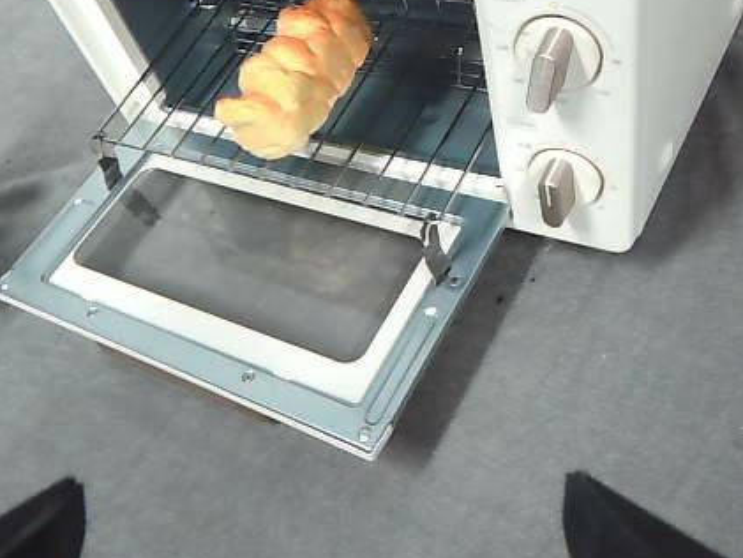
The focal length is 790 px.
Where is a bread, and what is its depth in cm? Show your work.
Pixel: (293, 69)
Endpoints: (240, 147), (353, 0)
Size in pixels = sqrt((353 - 240)^2 + (147 - 0)^2) = 185 px
Physical size ≈ 10.7 cm
Distance from the camera = focal length * physical size / size in pixels = 790 * 10.7 / 185 = 45.7 cm
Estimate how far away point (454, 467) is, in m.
0.407
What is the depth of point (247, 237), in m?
0.539
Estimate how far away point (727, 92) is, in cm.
49.2
